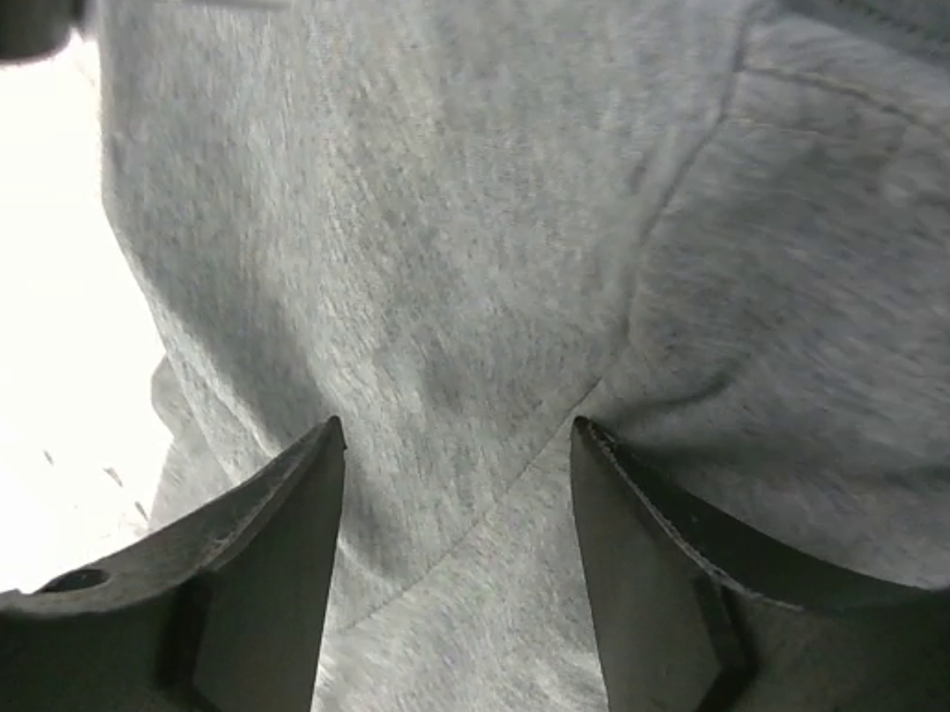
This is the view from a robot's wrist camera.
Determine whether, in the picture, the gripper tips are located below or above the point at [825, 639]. above
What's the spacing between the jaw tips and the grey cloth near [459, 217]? 0.046 m
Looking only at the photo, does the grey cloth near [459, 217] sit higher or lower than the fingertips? higher
